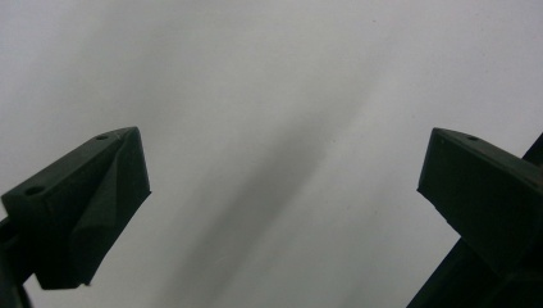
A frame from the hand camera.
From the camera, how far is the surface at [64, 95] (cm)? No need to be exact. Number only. 13
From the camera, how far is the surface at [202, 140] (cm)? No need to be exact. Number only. 14
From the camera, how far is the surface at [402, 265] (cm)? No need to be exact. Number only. 17
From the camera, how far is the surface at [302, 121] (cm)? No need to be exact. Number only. 15
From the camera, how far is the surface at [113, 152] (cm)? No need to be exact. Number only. 7
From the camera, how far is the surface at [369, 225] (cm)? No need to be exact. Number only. 16
